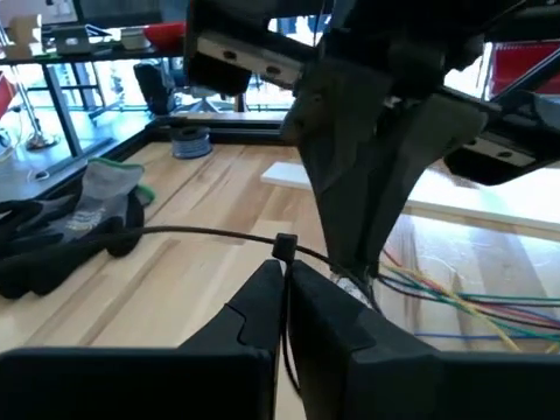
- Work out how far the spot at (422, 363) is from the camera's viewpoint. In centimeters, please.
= 3.9
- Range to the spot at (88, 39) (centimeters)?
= 200.3
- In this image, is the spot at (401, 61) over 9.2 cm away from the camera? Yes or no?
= Yes.
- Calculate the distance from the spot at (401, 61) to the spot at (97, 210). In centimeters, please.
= 37.7
